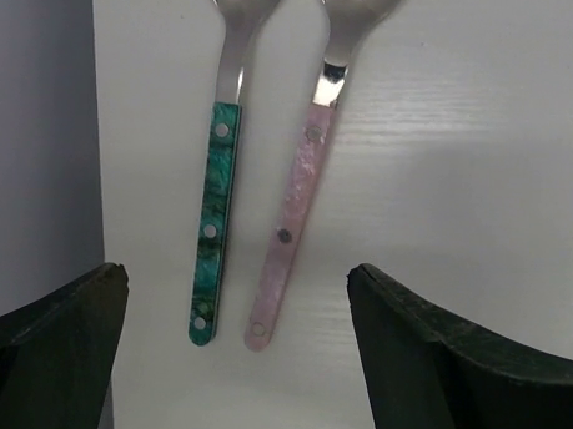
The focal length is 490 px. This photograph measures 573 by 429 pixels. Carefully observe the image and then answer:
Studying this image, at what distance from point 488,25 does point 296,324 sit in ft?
0.492

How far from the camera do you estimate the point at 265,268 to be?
22.3 centimetres

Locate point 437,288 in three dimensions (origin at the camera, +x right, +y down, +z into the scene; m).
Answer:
(0.064, 0.031, 0.211)

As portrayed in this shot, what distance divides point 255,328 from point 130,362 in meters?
0.078

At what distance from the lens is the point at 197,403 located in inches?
9.76

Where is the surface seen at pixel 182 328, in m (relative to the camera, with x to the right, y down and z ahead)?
(-0.053, 0.058, 0.245)

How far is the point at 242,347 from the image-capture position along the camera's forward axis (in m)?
0.238

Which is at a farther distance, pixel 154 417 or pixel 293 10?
pixel 154 417

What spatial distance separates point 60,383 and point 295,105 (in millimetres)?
154

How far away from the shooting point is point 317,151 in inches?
8.30

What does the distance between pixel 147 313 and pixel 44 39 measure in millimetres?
151

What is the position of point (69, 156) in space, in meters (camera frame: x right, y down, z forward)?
(-0.116, -0.031, 0.254)

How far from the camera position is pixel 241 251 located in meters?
0.232

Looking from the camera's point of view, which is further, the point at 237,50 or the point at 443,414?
the point at 237,50

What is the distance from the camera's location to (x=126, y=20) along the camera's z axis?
9.27 inches

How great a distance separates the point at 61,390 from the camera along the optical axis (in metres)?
0.100

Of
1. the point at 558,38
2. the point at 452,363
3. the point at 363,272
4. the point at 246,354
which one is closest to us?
the point at 452,363

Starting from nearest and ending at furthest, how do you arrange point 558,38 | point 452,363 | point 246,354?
point 452,363
point 558,38
point 246,354

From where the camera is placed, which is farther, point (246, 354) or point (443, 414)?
point (246, 354)

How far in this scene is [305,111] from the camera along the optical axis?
0.711ft

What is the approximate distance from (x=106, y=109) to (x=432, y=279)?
0.177 meters

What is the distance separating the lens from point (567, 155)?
7.60 inches

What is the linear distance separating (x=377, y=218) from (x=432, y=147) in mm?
37
